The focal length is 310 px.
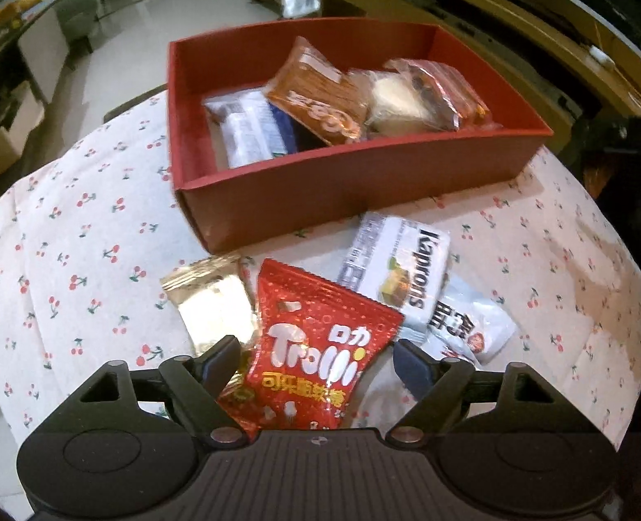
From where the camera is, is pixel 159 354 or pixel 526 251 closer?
pixel 159 354

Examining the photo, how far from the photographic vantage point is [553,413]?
5.4 cm

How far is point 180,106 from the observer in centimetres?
17.1

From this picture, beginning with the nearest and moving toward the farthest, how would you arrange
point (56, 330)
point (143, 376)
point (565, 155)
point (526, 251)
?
point (143, 376)
point (56, 330)
point (526, 251)
point (565, 155)

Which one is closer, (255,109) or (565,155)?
(255,109)

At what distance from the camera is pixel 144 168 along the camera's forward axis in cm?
21.6

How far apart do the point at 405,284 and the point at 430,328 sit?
3.2 cm

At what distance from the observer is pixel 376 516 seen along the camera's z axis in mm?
37

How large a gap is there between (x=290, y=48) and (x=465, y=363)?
0.288m

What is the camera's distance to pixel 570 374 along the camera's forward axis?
0.171 meters

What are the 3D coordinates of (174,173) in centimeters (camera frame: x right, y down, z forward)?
(-6.9, -4.2, 13.0)

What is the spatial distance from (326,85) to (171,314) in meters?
0.188

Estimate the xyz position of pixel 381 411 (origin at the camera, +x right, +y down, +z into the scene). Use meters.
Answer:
(0.035, 0.085, 0.157)

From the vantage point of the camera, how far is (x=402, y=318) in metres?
0.154

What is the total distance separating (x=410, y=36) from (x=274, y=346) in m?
0.334

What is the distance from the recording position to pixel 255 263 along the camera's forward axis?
18.9 centimetres

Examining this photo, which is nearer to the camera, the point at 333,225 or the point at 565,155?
the point at 333,225

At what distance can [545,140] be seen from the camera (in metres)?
0.195

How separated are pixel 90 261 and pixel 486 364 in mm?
282

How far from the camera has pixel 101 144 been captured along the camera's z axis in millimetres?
222

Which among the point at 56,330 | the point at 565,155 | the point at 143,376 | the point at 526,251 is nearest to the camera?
the point at 143,376

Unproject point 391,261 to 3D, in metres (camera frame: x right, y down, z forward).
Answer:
(0.041, 0.000, 0.175)

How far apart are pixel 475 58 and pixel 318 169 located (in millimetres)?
239
